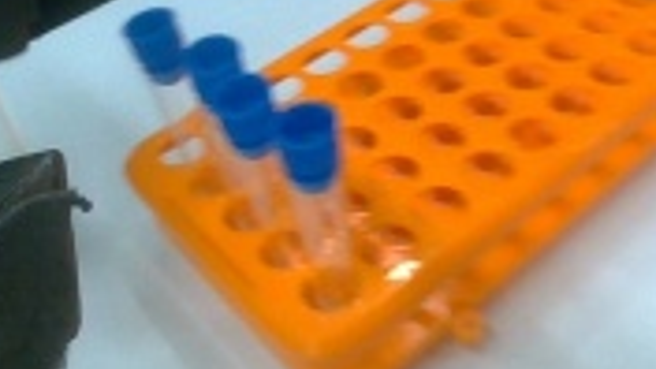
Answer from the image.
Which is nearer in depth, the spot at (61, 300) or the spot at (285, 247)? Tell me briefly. The spot at (61, 300), it seems.
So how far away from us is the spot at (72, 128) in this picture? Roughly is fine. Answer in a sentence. The spot at (72, 128) sits about 16 in away.
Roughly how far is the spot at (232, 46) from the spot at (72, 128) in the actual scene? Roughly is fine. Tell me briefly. 8 in
